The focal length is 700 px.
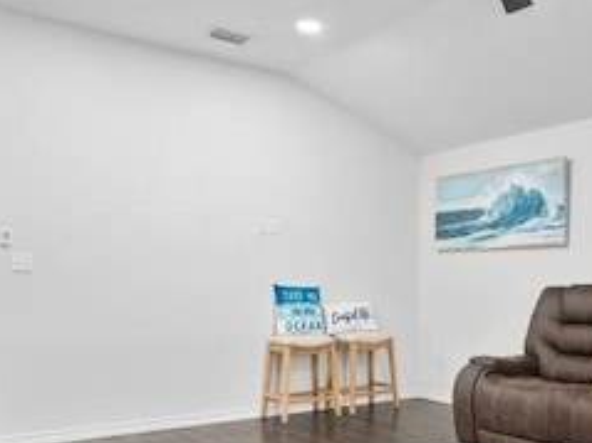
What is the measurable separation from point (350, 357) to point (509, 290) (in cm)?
142

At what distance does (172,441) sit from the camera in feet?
15.5

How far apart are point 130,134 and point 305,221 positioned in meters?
1.53

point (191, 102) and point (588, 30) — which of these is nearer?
point (588, 30)

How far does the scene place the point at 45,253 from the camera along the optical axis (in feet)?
16.3

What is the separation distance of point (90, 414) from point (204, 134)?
216 cm

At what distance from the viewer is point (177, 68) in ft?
18.1

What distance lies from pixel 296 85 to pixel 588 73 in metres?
2.44

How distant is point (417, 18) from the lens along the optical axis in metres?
4.72

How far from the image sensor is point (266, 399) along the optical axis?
5529 millimetres

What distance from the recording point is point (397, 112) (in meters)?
6.07

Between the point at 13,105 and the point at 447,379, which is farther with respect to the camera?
the point at 447,379

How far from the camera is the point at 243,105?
5.79 m

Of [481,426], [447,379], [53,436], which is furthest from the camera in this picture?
[447,379]

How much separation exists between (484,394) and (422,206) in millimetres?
2919

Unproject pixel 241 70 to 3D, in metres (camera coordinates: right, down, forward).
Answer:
(-0.36, -1.15, 5.81)

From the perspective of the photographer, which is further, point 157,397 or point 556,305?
point 157,397

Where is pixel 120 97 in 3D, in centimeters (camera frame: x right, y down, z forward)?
(-115, -83, 529)

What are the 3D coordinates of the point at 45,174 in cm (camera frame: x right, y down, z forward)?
(-155, -27, 500)

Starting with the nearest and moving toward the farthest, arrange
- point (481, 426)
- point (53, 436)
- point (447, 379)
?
1. point (481, 426)
2. point (53, 436)
3. point (447, 379)

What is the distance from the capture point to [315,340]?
5491mm

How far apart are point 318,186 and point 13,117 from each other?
229cm

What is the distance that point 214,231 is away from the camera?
557cm
